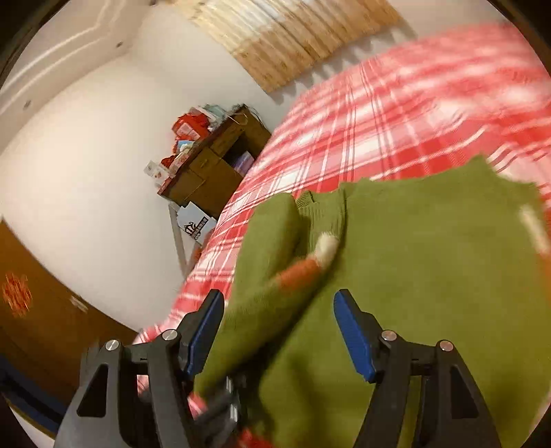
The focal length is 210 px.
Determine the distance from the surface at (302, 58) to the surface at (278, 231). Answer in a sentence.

From the surface at (302, 58) to the surface at (278, 231) it is 1908 mm.

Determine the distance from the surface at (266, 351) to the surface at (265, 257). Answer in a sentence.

From the surface at (266, 351) to the surface at (265, 257) it is 84 mm.

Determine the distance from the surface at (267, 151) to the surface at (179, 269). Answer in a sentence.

From the surface at (267, 151) to the surface at (179, 269) it is 1468 mm.

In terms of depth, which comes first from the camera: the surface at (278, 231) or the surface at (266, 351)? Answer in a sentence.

From the camera's viewpoint, the closer of the surface at (278, 231) and the surface at (266, 351) is the surface at (266, 351).

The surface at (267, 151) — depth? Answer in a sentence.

The z-distance from the camera to the surface at (267, 151) is 649 mm.

